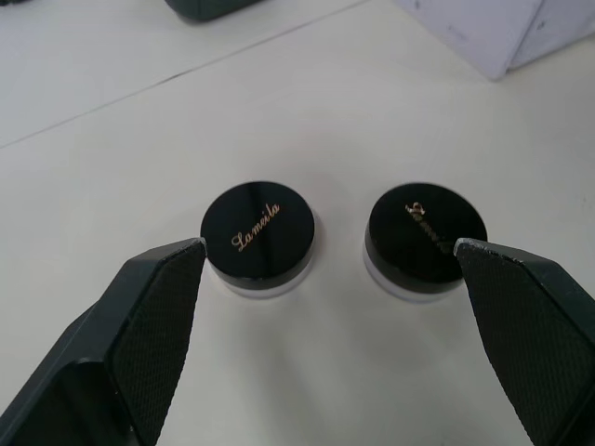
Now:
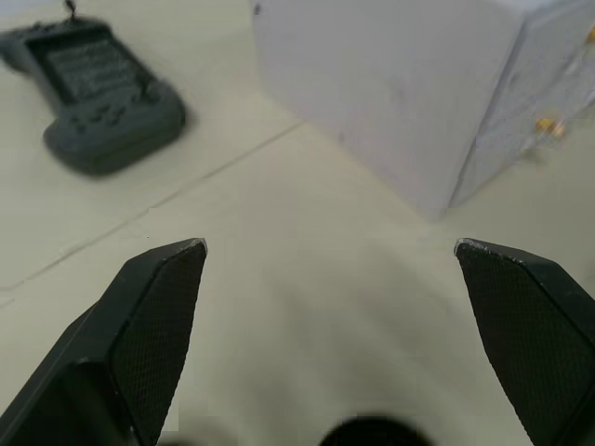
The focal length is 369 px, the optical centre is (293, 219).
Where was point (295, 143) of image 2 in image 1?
[374, 12]
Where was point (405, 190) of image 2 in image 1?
[474, 54]
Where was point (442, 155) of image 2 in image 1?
[518, 7]
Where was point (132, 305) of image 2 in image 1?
on the gripper
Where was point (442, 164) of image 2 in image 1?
[516, 18]
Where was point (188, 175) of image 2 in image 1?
[275, 29]
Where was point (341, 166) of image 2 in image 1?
[415, 35]
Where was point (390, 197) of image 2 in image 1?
[458, 62]
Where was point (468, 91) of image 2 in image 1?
out of view
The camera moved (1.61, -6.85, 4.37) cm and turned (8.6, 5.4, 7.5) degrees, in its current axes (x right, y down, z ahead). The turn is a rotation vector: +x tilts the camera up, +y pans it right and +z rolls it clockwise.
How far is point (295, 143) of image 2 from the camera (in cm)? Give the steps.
Match in image 1: (374, 12)
Lens distortion: small
Corrected for the turn = (374, 12) rotated by (-8.6, -5.4, -7.5) degrees = (312, 76)
Parallax in y = 76 - 143 = -67 px
Pixels from centre = 76 - 219 = -143 px
Depth = (focal length * move down - pixels from centre * move ahead) / parallax = (369 * (-6.85) - (-143) * 4.37) / (-67) = (-2527.65 - (-624.91)) / (-67) = -1902.74 / (-67) = 28.4 cm
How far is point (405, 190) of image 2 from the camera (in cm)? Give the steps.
Match in image 1: (474, 54)
Lens distortion: small
Corrected for the turn = (474, 54) rotated by (-8.6, -5.4, -7.5) degrees = (407, 104)
Parallax in y = 104 - 190 = -86 px
Pixels from centre = 104 - 219 = -115 px
Depth = (focal length * move down - pixels from centre * move ahead) / parallax = (369 * (-6.85) - (-115) * 4.37) / (-86) = (-2527.65 - (-502.55)) / (-86) = -2025.1 / (-86) = 23.5 cm
